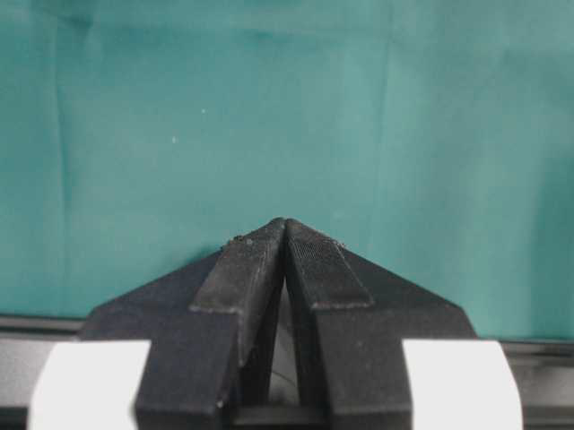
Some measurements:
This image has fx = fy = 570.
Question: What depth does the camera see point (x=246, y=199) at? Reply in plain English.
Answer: About 0.455 m from the camera.

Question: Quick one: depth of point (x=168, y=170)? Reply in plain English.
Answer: 0.447 m from the camera.

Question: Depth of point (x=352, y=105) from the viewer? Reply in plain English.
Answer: It's 0.442 m away.

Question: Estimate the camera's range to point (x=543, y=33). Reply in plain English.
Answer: Close to 0.436 m.

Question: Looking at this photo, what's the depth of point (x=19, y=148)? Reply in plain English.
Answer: It's about 0.439 m away.

